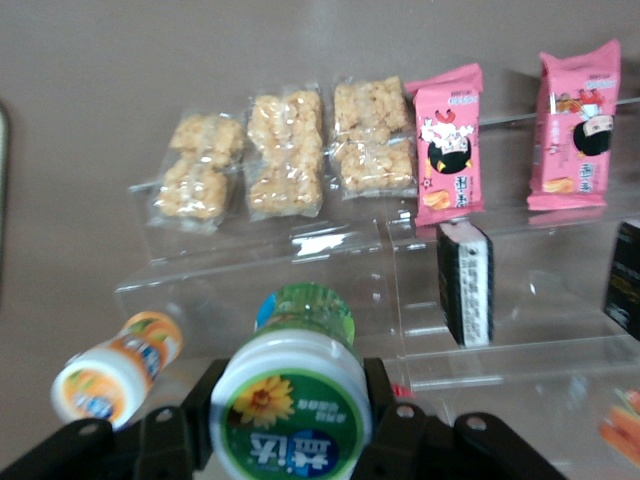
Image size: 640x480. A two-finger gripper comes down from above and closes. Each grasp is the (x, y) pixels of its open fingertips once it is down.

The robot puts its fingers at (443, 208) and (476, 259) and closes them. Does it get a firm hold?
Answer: No

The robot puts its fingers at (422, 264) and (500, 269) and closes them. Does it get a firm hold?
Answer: Yes

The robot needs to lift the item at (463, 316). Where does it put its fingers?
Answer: [[424, 282], [497, 276]]

